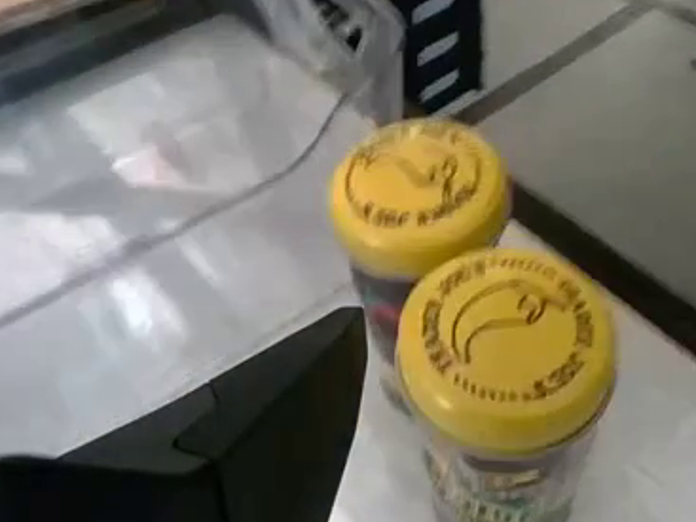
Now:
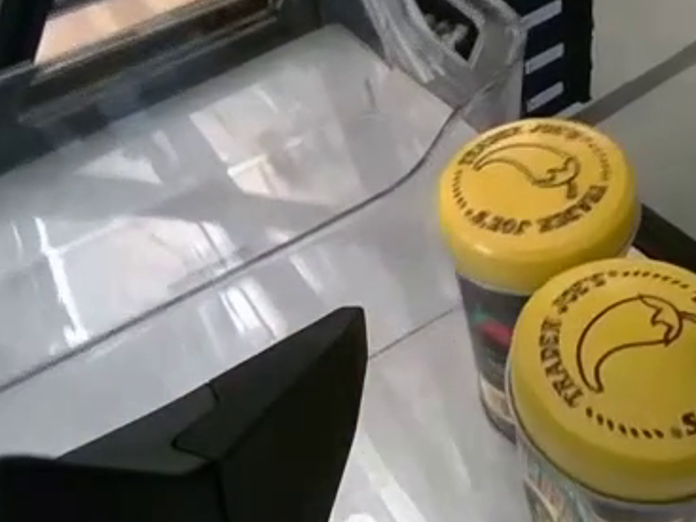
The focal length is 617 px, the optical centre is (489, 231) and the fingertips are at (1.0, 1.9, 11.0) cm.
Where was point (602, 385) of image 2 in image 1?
[470, 356]
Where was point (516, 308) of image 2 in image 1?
[404, 293]
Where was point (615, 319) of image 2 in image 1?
[487, 301]
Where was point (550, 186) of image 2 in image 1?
[431, 184]
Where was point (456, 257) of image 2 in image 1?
[347, 248]
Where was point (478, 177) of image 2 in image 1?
[367, 175]
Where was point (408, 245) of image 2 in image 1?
[300, 228]
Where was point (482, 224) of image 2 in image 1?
[370, 217]
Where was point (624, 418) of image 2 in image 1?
[486, 384]
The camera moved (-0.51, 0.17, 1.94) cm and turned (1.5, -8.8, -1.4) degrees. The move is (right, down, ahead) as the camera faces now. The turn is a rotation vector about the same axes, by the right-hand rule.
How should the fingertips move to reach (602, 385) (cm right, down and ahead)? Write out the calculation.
Same point in image 1: (470, 356)
Lens distortion: small
With the camera's turn undone = (470, 356) rotated by (-1.5, 8.8, 1.4) degrees = (562, 375)
Parallax in x = 562 - 602 = -40 px
Pixels from centre = 562 - 489 = 73 px
Depth = (focal length · move right - pixels from centre · move ahead) / parallax = (617 · (-0.51) - 73 · 1.94) / (-40) = (-314.67 - 141.62) / (-40) = -456.29 / (-40) = 11.4 cm
Right of the camera = (x - centre x) · depth / focal length = (602 - 489) · 11.4 / 617 = 2.1 cm
Down from the camera = (y - centre y) · depth / focal length = (385 - 231) · 11.4 / 617 = 2.8 cm
Offset = (right, down, depth) - fingertips = (2.1, 2.8, 11.4) - (1.0, 1.9, 11.0) = (1.1, 0.9, 0.4) cm
Is that point where the fingertips would close? maybe
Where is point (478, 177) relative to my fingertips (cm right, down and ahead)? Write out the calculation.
Same point in image 1: (367, 175)
Lens distortion: small, but the point shifts too little to triangulate reliably
Depth by eye ≈ 16.0 cm
Right of the camera = (x - centre x) · depth / focal length = (478 - 489) · 16.0 / 617 = -0.3 cm
Down from the camera = (y - centre y) · depth / focal length = (177 - 231) · 16.0 / 617 = -1.4 cm
Offset = (right, down, depth) - fingertips = (-0.3, -1.4, 16.0) - (1.0, 1.9, 11.0) = (-1.3, -3.3, 5.0) cm
Is that point where the fingertips would close? no
